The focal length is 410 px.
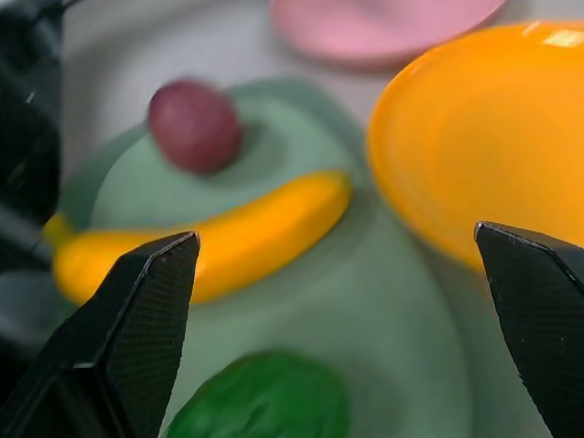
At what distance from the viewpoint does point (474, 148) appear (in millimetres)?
238

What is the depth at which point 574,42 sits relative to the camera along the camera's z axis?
259 mm

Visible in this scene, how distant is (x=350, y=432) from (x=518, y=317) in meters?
0.11

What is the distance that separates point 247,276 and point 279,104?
152mm

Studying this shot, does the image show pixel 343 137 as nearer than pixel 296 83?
Yes

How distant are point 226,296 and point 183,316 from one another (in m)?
0.12

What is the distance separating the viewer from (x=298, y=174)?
253mm

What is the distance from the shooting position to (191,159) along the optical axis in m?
0.24

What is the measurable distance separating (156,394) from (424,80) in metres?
0.26

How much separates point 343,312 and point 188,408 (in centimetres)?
8.2

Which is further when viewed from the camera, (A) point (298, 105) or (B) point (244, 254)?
(A) point (298, 105)

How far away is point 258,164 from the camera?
0.27 metres

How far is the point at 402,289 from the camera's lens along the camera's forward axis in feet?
0.63

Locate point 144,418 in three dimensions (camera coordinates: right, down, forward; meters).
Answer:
(-0.024, 0.033, 0.067)

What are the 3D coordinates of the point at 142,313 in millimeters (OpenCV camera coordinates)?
(-25, 16, 68)

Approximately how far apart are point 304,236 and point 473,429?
0.351 feet

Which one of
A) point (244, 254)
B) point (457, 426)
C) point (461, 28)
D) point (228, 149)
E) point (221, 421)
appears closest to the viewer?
point (221, 421)

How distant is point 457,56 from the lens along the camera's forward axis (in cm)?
27.7

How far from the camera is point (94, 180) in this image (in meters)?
0.29

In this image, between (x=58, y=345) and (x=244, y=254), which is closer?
(x=58, y=345)

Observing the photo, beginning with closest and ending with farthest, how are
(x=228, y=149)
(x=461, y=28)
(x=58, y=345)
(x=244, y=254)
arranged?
1. (x=58, y=345)
2. (x=244, y=254)
3. (x=228, y=149)
4. (x=461, y=28)

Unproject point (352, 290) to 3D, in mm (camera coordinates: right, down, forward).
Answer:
(29, 35, 198)

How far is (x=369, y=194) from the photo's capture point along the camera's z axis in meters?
0.23
